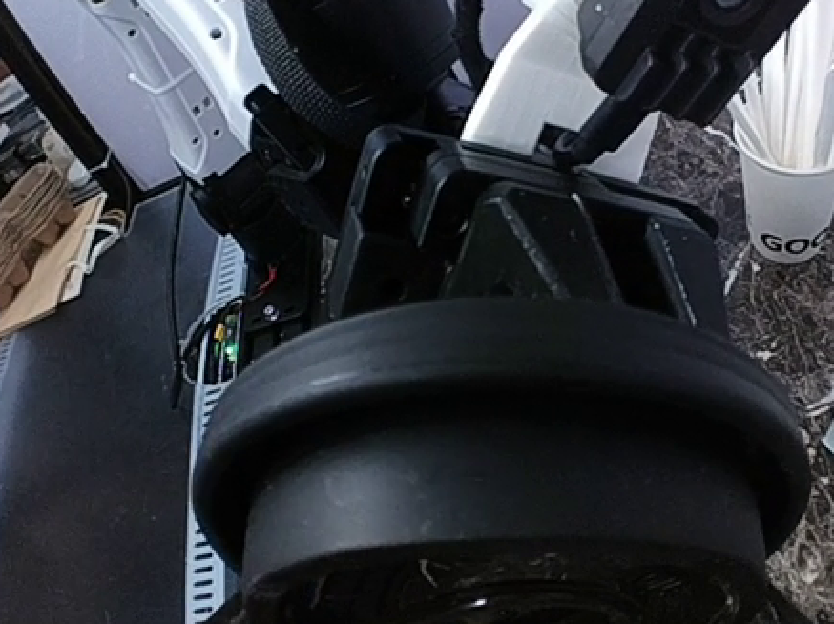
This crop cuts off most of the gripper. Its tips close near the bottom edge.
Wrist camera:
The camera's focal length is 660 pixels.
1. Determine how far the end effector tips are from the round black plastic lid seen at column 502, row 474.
approximately 2.0 inches
